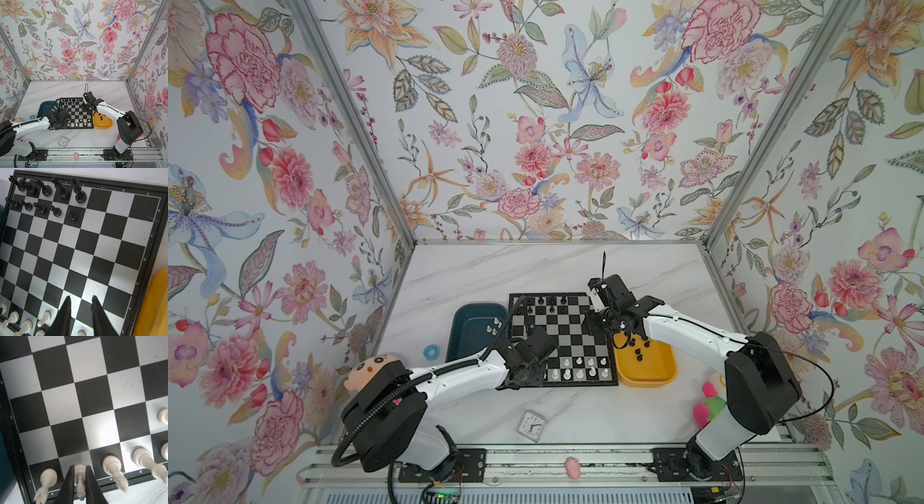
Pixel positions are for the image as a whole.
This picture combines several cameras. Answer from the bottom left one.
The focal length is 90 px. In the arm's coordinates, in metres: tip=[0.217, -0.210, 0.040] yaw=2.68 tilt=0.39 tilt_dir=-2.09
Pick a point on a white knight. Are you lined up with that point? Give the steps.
White knight: at (79, 475)
Where the gripper would land: (79, 472)
Offset right in the picture ≈ 0.001 m
Offset up in the picture ≈ -0.002 m
Picture right, in the arm's axes = (cos(yaw), sin(yaw)) = (cos(2.68), sin(2.68)) = (-0.895, 0.445)
Picture up, in the arm's axes = (-sin(yaw), cos(yaw)) = (-0.445, -0.895)
Move = offset right * picture right + offset up * picture up = 0.001 * (-0.895, 0.445) + (-0.002) * (-0.445, -0.895) = (0.000, 0.002) m
Goal = tip + move = (0.217, -0.210) + (0.000, 0.002) = (0.217, -0.208) m
Distance to move = sqrt(0.000^2 + 0.002^2) = 0.002 m
Lined up (within 0.02 m)? 0.002 < 0.02, so yes
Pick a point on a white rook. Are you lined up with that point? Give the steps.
White rook: at (48, 476)
Where the gripper would land: (79, 472)
Offset right in the picture ≈ -0.032 m
Offset up in the picture ≈ -0.008 m
Picture right, in the arm's axes = (cos(yaw), sin(yaw)) = (cos(2.68), sin(2.68)) = (-0.895, 0.445)
Picture up, in the arm's axes = (-sin(yaw), cos(yaw)) = (-0.445, -0.895)
Move = offset right * picture right + offset up * picture up = -0.032 * (-0.895, 0.445) + (-0.008) * (-0.445, -0.895) = (0.032, -0.007) m
Goal = tip + move = (0.217, -0.210) + (0.032, -0.007) = (0.249, -0.217) m
Distance to move = sqrt(0.032^2 + (-0.007)^2) = 0.033 m
Lined up (within 0.02 m)? 0.033 >= 0.02, so no
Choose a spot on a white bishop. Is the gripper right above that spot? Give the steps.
White bishop: at (112, 465)
Where the gripper would land: (79, 472)
Offset right in the picture ≈ 0.035 m
Offset up in the picture ≈ 0.004 m
Picture right, in the arm's axes = (cos(yaw), sin(yaw)) = (cos(2.68), sin(2.68)) = (-0.895, 0.445)
Picture up, in the arm's axes = (-sin(yaw), cos(yaw)) = (-0.445, -0.895)
Move = offset right * picture right + offset up * picture up = 0.035 * (-0.895, 0.445) + 0.004 * (-0.445, -0.895) = (-0.033, 0.012) m
Goal = tip + move = (0.217, -0.210) + (-0.033, 0.012) = (0.184, -0.198) m
Distance to move = sqrt((-0.033)^2 + 0.012^2) = 0.035 m
Lined up (within 0.02 m)? 0.035 >= 0.02, so no
